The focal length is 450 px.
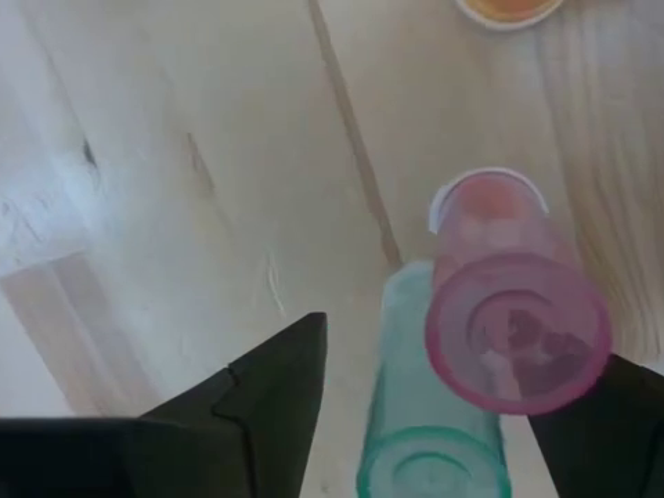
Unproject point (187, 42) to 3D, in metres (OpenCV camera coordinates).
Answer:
(-0.036, -0.052, 0.116)

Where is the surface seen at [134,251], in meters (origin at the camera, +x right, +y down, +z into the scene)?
(-0.058, 0.001, 0.140)

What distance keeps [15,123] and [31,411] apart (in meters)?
0.106

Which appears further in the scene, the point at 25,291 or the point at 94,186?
the point at 25,291

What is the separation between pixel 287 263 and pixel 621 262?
87 mm

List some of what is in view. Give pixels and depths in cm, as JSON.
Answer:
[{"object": "pink bottle", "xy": [513, 311], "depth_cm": 5.3}, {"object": "teal bottle", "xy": [430, 417], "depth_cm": 6.6}]

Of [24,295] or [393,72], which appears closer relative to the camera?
[393,72]

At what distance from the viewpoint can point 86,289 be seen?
151 millimetres

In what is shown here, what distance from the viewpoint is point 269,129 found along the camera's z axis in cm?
11.7

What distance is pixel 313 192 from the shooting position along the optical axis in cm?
11.9

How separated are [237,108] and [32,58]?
0.195 feet

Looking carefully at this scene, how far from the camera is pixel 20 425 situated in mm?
38

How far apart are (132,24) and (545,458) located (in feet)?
0.455

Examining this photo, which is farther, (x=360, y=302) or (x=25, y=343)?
(x=25, y=343)

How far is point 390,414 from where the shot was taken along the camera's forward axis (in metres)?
0.070

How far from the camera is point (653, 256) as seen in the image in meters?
0.101

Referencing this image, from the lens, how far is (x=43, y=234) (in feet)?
0.485

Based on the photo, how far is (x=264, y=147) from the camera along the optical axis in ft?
0.390
